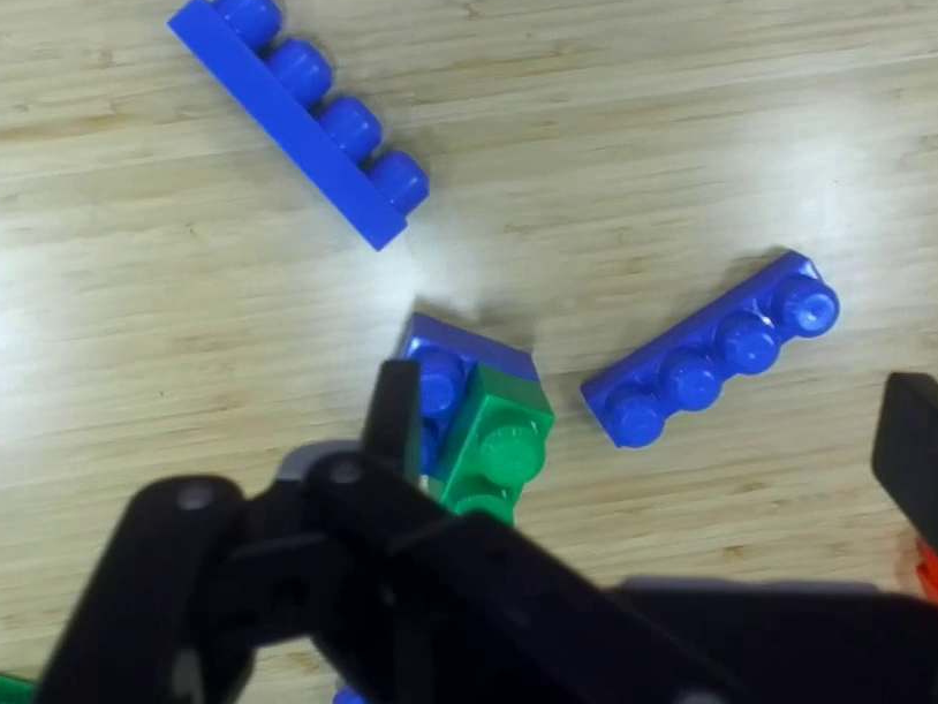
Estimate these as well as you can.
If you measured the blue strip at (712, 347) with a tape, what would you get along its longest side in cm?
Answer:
about 12.2 centimeters
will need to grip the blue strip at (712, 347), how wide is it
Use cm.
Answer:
about 3.5 centimeters
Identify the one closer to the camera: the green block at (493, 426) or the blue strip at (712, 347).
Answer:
the green block
